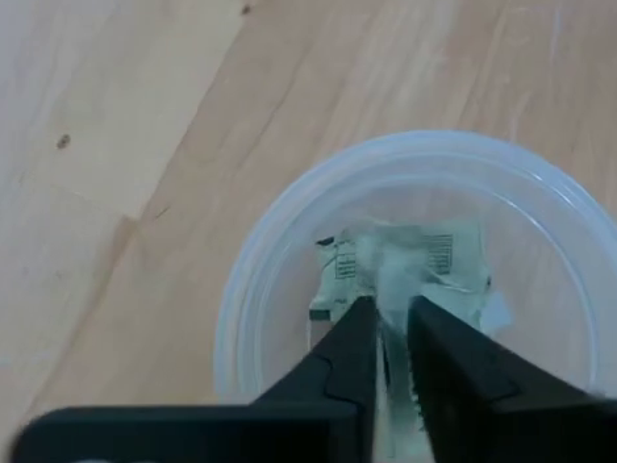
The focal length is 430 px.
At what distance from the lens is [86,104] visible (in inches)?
6.42

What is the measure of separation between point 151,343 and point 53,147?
79 mm

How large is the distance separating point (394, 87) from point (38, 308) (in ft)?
0.49

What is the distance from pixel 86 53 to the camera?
6.57 inches

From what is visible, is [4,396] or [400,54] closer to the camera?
[4,396]

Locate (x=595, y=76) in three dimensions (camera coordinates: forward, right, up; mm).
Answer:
(166, 119, 64)

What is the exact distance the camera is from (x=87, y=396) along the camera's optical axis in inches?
5.67

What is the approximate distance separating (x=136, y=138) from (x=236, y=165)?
3.7 centimetres

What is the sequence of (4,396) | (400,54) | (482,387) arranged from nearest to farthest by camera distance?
(482,387) → (4,396) → (400,54)

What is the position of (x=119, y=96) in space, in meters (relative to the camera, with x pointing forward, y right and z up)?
(0.164, -0.069, 0.050)

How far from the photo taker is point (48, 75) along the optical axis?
0.17m

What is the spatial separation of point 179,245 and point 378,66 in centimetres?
10.1

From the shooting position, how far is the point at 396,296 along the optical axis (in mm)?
115

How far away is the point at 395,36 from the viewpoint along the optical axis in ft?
0.55

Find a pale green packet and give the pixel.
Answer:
(382, 299)

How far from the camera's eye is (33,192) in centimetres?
15.7

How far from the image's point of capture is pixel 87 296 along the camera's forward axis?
0.492 ft

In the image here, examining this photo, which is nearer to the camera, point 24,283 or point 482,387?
point 482,387
